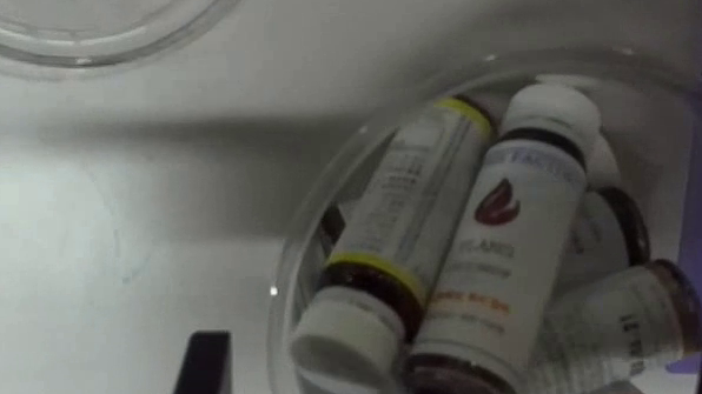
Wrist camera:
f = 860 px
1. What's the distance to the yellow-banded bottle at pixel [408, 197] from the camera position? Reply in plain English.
The photo places the yellow-banded bottle at pixel [408, 197] at a depth of 19.3 centimeters.
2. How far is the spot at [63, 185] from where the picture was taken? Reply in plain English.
From where the picture was taken, the spot at [63, 185] is about 23.5 centimeters away.
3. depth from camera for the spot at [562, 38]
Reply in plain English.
The photo places the spot at [562, 38] at a depth of 24.6 centimeters.
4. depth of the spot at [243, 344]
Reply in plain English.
The spot at [243, 344] appears at a camera distance of 24.9 centimeters.
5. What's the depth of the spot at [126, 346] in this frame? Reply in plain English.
The camera sees the spot at [126, 346] at a depth of 24.5 centimeters.
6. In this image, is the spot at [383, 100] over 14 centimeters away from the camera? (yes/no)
Yes.
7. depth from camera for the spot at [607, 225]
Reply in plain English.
Relative to the camera, the spot at [607, 225] sits at a depth of 21.4 centimeters.
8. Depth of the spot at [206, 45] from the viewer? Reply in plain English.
The spot at [206, 45] appears at a camera distance of 23.4 centimeters.
